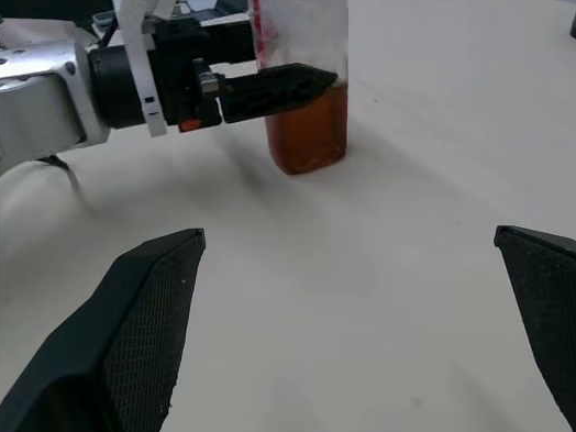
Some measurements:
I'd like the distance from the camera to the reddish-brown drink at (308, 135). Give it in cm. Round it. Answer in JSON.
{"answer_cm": 31}
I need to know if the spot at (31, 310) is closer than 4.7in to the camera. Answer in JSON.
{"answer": false}
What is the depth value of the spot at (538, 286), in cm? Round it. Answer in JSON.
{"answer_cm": 8}
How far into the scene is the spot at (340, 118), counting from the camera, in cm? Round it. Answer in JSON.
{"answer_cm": 32}
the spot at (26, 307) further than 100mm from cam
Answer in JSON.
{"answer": true}
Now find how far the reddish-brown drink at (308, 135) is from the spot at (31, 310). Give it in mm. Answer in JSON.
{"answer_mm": 205}
